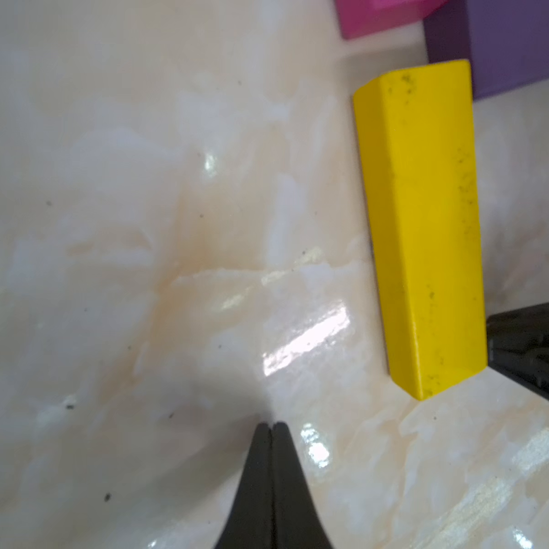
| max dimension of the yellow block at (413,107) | 8.9 centimetres |
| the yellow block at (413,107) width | 3.2 centimetres |
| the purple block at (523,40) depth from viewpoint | 8.9 centimetres |
